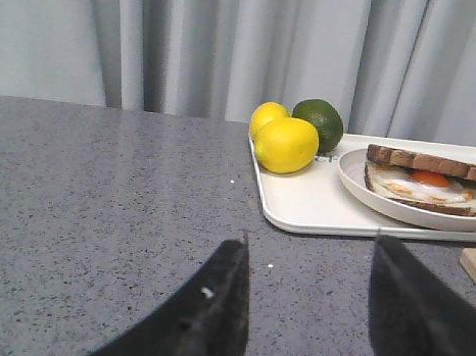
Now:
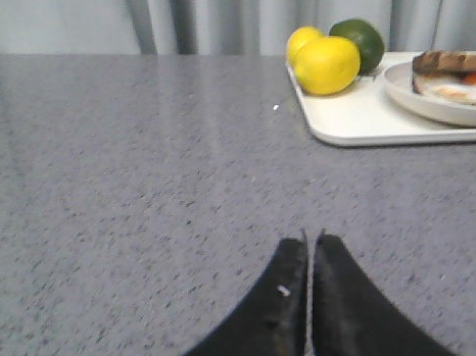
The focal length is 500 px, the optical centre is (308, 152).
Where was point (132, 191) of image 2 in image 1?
[77, 266]
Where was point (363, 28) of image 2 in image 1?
[325, 109]
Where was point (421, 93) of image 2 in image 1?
[371, 185]
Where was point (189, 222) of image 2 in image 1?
[130, 308]
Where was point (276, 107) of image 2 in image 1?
[233, 182]
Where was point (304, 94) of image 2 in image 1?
[262, 170]
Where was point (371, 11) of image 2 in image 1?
[335, 89]
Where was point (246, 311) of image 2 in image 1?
on the gripper
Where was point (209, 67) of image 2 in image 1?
[172, 129]
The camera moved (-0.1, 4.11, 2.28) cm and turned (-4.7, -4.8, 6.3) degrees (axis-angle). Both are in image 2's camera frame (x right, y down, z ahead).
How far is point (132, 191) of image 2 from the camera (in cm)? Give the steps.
Same point in image 1: (77, 266)
Lens distortion: small
Without the rotation = (77, 266) rotated by (4.7, 4.8, -6.3) degrees = (140, 242)
Shift in y = 242 − 191 = 51 px
Pixels from centre = 242 − 152 = 90 px
Depth = (focal length × move down − pixels from centre × move ahead) ÷ shift = (500 × 4.11 − 90 × 2.28) ÷ 51 = (2055 − 205.2) ÷ 51 = 1849.8 ÷ 51 = 36.3 cm
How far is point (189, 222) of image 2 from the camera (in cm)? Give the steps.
Same point in image 1: (130, 308)
Lens distortion: small
Without the rotation = (130, 308) rotated by (4.7, 4.8, -6.3) degrees = (194, 276)
Shift in y = 276 − 222 = 54 px
Pixels from centre = 276 − 152 = 124 px
Depth = (focal length × move down − pixels from centre × move ahead) ÷ shift = (500 × 4.11 − 124 × 2.28) ÷ 54 = (2055 − 282.72) ÷ 54 = 1772.28 ÷ 54 = 32.8 cm
